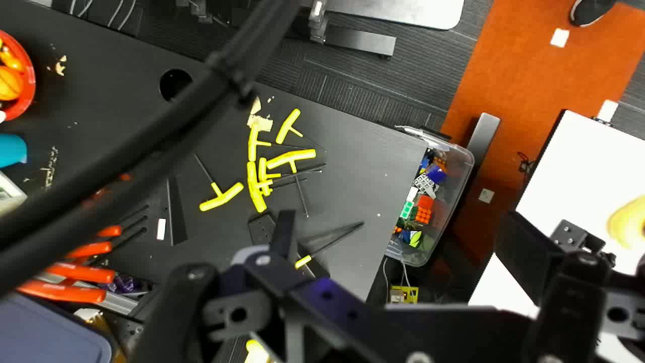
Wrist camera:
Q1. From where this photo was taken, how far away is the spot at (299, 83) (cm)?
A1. 158

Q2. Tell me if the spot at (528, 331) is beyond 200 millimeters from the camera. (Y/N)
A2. N

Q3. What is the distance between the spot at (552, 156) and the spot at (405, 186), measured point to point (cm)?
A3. 39

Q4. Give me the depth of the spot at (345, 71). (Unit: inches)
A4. 61

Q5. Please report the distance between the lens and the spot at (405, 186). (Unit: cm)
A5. 79

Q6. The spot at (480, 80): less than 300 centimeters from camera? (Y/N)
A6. Y

